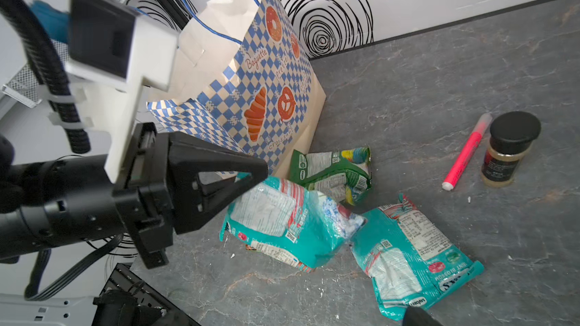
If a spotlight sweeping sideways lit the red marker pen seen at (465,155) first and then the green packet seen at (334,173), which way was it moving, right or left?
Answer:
Left.
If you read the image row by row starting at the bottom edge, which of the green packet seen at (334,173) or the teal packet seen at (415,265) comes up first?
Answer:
The teal packet.
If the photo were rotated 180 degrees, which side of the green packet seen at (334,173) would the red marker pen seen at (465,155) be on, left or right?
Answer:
Left.
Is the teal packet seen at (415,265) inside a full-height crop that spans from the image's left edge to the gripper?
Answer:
No.
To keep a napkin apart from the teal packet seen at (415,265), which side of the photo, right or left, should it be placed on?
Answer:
Left.
